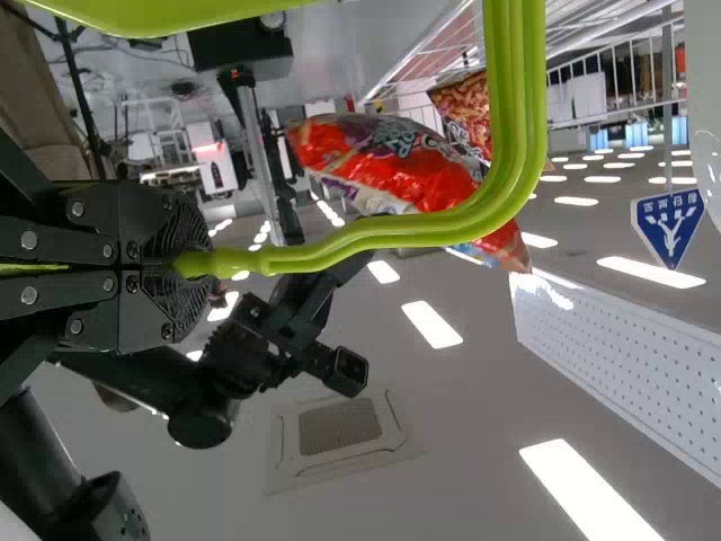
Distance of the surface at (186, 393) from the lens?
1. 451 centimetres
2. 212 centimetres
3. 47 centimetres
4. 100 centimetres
3
